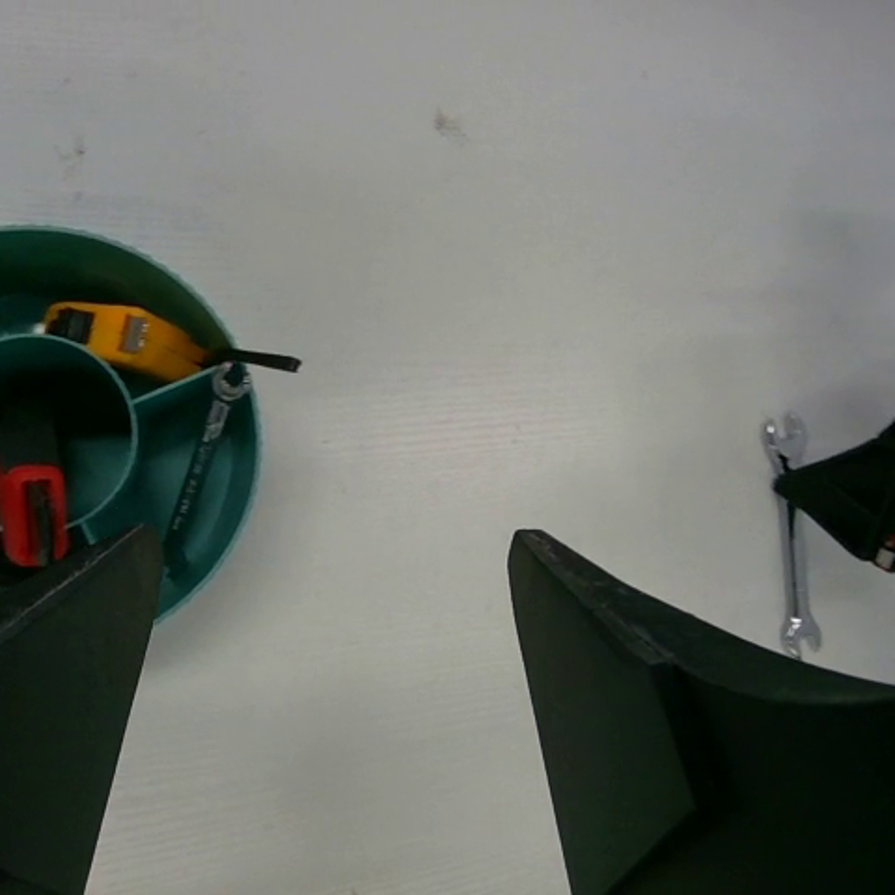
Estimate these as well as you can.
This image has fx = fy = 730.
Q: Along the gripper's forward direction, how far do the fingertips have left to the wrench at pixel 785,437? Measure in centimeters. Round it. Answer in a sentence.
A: Looking down the gripper's axis, the fingertips are behind the wrench at pixel 785,437 by 22 cm.
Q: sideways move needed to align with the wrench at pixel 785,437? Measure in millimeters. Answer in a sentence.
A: In the left-right direction, the wrench at pixel 785,437 is displaced from the claw by 269 mm to the right.
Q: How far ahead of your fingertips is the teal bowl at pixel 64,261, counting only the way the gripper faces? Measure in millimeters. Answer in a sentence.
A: The forward distance from the fingertips along the gripper's axis to the teal bowl at pixel 64,261 is 146 mm.
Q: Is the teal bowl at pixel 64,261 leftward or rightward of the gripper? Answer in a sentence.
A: The side of the gripper that the teal bowl at pixel 64,261 is on is the left.
